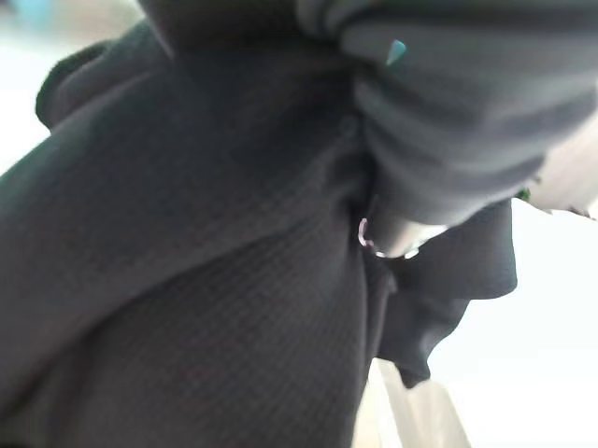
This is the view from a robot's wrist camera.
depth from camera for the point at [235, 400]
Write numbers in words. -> three inches
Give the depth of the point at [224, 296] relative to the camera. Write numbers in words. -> three inches
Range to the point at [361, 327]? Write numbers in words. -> three inches
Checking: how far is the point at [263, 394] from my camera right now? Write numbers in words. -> three inches
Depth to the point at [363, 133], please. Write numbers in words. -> three inches
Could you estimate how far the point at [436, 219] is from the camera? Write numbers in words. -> three inches
